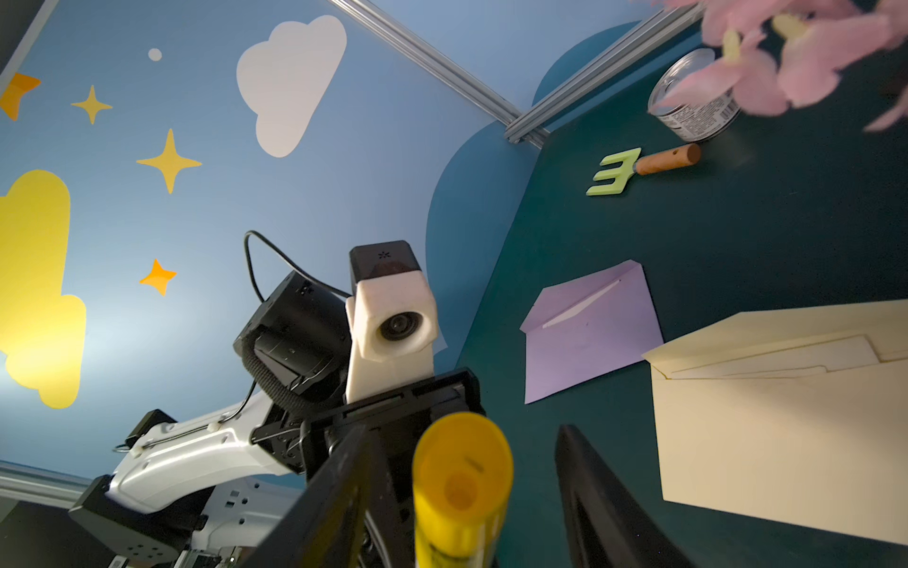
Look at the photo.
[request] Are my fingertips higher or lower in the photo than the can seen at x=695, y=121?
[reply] Lower.
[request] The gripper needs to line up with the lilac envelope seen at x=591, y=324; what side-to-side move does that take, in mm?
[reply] Right by 174 mm.
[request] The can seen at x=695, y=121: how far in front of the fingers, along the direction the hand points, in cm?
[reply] Approximately 33.6 cm.
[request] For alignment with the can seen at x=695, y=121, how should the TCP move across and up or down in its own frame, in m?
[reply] Right by 0.269 m, then up by 0.063 m.
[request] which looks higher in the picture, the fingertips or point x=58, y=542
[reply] The fingertips.
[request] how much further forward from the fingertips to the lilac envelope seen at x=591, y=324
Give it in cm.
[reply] Approximately 28.5 cm.
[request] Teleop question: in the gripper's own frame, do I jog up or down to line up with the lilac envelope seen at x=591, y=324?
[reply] Down.
